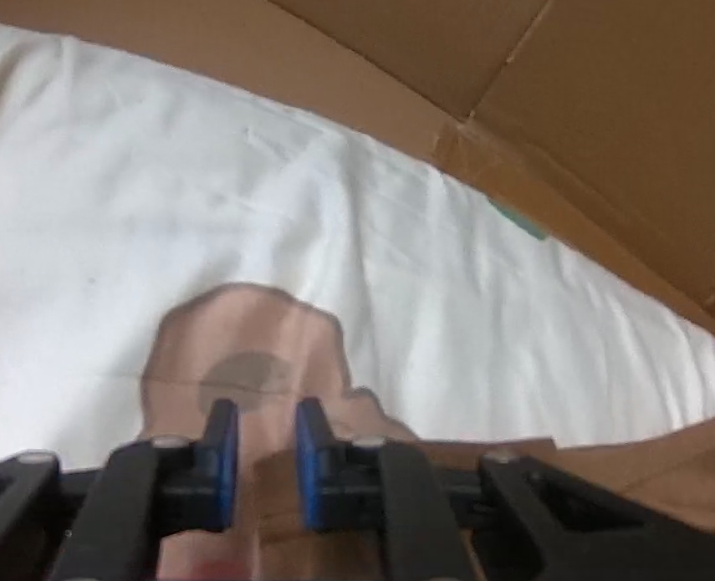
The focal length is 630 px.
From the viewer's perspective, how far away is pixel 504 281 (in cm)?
26.5

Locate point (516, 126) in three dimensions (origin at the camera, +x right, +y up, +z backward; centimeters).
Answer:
(9.4, 9.3, -33.8)

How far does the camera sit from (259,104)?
250mm

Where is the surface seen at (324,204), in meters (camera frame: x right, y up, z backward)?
(-0.012, 0.033, -0.233)

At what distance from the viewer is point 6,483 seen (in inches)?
3.02

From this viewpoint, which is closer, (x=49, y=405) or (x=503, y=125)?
(x=49, y=405)

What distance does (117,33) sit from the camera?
0.889 feet

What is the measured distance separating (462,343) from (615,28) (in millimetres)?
186

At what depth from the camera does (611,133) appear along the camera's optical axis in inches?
12.48

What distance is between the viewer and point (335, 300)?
8.44 inches

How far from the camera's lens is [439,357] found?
226mm

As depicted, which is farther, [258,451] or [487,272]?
[487,272]

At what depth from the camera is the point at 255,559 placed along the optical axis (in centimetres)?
14.4

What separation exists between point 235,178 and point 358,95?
5.04 inches

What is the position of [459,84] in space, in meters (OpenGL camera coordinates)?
(0.061, 0.117, -0.335)

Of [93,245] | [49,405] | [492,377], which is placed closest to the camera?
[49,405]

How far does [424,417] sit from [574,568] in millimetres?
144

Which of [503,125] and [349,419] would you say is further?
[503,125]

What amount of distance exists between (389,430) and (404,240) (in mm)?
83

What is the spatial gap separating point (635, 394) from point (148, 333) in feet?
0.73

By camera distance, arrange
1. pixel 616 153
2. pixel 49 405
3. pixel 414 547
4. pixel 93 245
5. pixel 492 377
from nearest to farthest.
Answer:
1. pixel 414 547
2. pixel 49 405
3. pixel 93 245
4. pixel 492 377
5. pixel 616 153

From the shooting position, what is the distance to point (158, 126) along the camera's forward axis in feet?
0.72

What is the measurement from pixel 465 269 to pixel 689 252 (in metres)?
0.18
